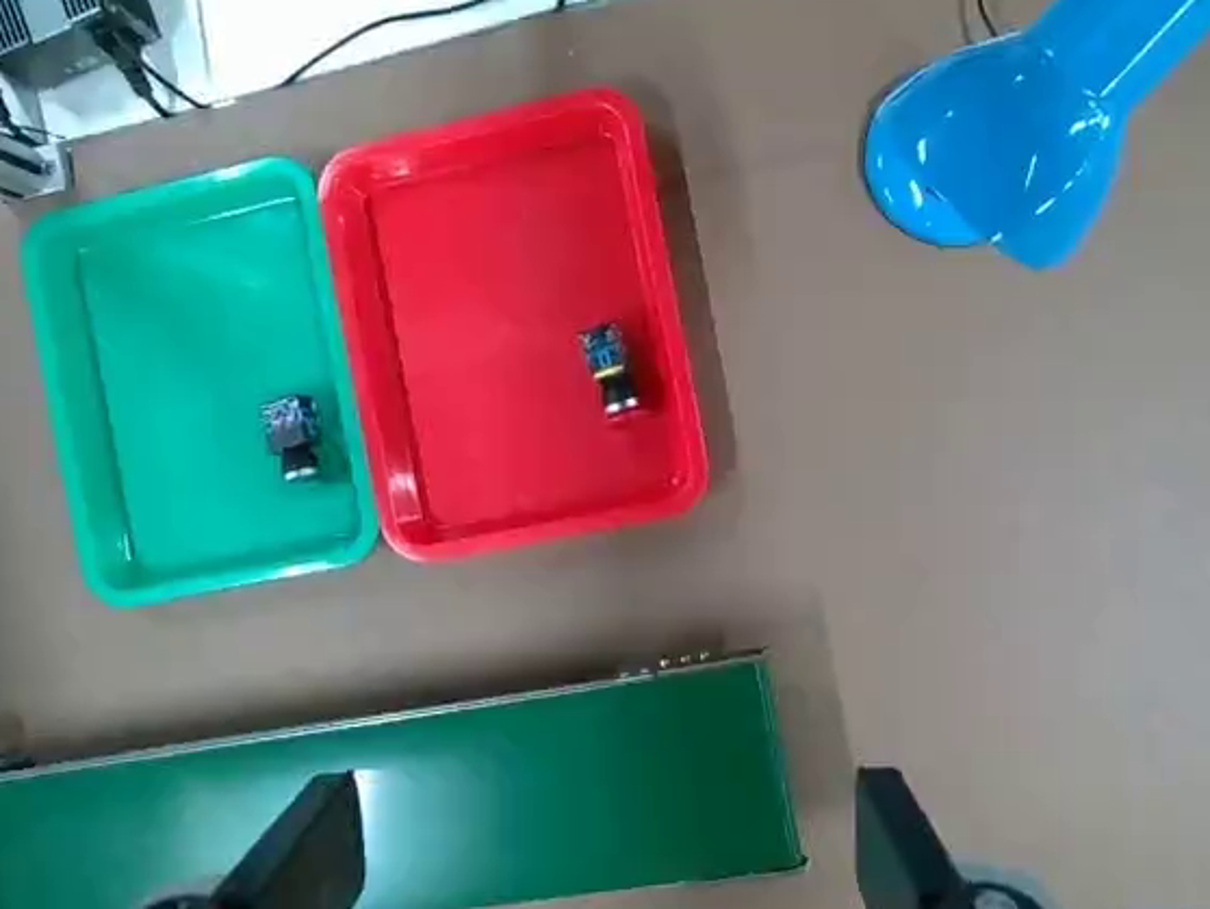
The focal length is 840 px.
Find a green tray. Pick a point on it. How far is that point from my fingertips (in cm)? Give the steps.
Where the fingertips would meet: at (616, 773), depth ≈ 15.6 cm
Green tray: at (185, 311), depth ≈ 70.6 cm
Ahead = object depth − fingertip depth = 70.6 − 15.6 = 55.0 cm
Right of the fingertips ≈ -39.5 cm
Down from the fingertips ≈ -19.7 cm
Straight-line distance = √(ahead² + right² + down²) = √(55.0² + (-39.5)² + (-19.7)²) = 70.5 cm
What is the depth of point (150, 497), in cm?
71.5
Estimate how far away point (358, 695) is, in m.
0.703
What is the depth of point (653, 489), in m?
0.666
